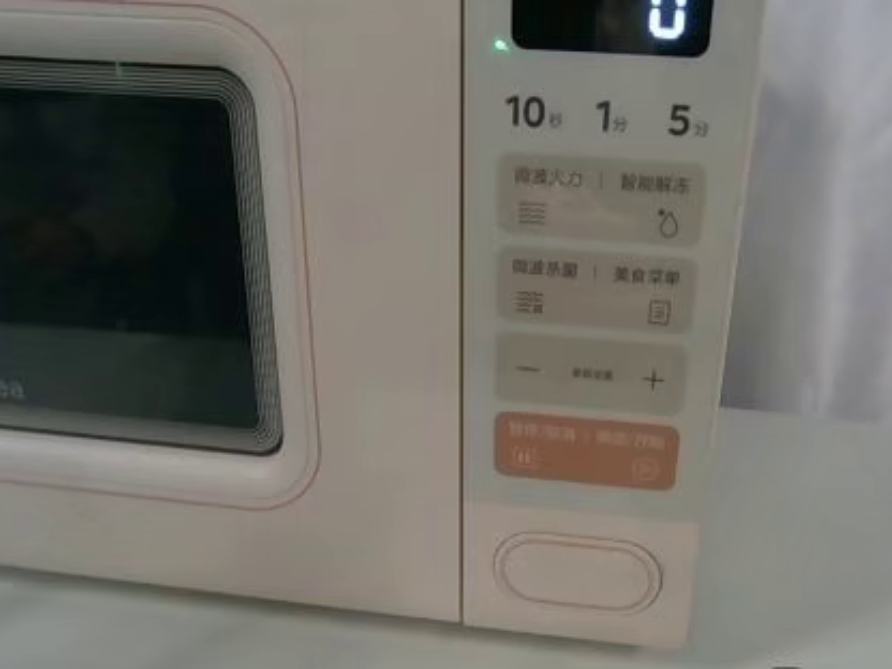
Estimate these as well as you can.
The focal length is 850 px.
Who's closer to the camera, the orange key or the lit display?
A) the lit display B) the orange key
A)

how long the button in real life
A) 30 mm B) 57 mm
B)

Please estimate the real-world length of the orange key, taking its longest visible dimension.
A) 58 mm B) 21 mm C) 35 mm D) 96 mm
A)

